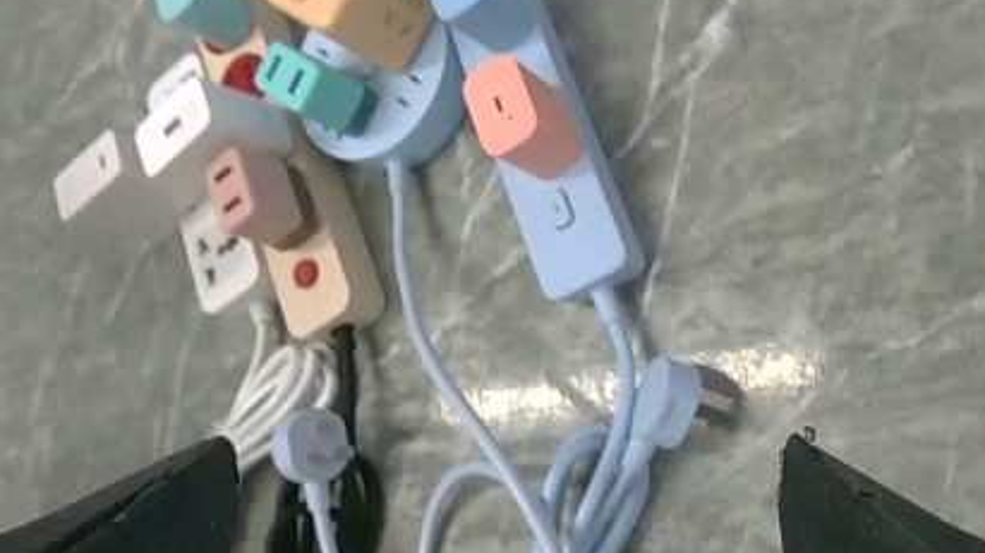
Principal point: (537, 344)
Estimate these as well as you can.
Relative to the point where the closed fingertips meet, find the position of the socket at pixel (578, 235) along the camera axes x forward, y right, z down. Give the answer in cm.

[26.9, 2.4, -6.7]

